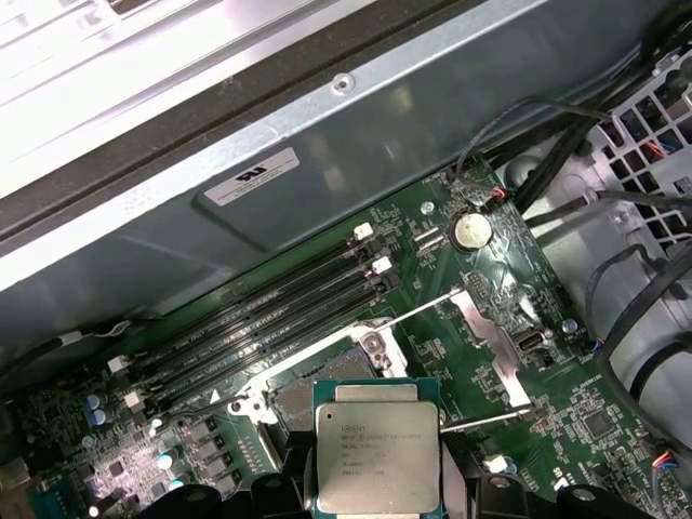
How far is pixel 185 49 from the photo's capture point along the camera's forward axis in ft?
0.939

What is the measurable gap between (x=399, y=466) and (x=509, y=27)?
0.135m

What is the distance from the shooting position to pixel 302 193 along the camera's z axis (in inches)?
6.76

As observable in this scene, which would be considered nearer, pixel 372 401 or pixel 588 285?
pixel 372 401

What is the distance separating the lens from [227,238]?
0.177 meters

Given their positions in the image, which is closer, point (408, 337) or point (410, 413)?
point (410, 413)

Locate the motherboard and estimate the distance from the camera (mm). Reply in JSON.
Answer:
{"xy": [433, 358], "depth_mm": 234}

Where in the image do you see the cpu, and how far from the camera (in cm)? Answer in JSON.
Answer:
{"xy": [377, 455], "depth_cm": 14.7}

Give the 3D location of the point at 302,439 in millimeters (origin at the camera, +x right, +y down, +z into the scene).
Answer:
(-14, 59, 145)

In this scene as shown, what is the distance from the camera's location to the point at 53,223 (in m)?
0.094

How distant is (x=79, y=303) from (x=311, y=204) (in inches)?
3.99

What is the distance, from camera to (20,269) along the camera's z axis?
9.4 cm

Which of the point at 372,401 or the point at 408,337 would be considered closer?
the point at 372,401

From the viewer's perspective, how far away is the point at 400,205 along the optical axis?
244 millimetres

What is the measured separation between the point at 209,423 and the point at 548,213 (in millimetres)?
230

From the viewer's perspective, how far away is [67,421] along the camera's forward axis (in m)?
0.238

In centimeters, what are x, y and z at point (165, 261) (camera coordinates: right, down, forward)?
(-6.9, -0.2, 16.6)

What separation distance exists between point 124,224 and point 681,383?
0.289 meters

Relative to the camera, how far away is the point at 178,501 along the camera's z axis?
100 mm
